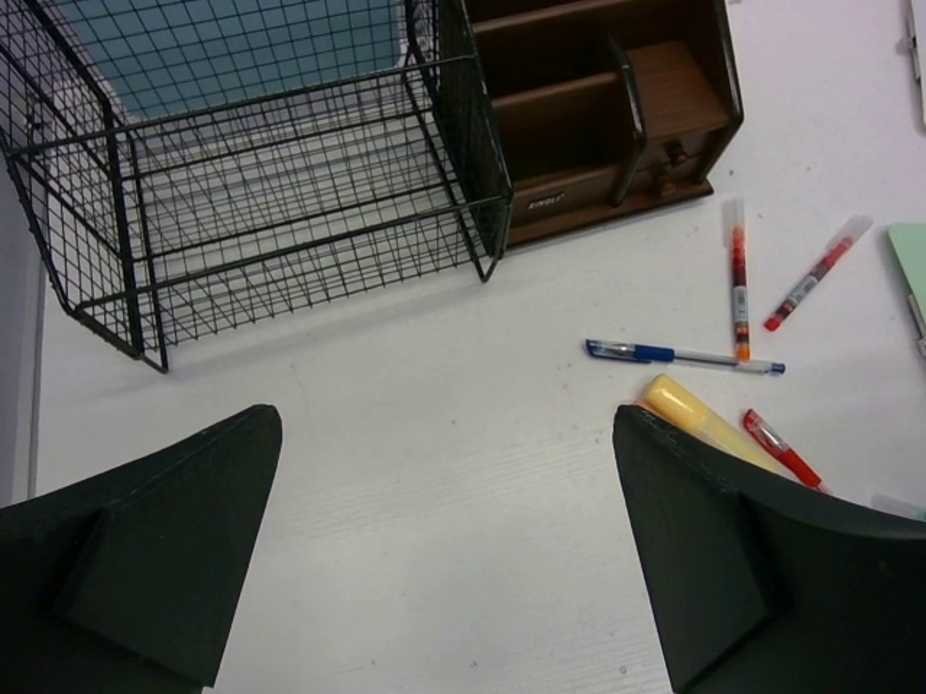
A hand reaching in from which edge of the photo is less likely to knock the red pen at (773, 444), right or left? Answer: left
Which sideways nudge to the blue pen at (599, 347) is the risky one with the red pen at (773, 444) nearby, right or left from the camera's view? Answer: right
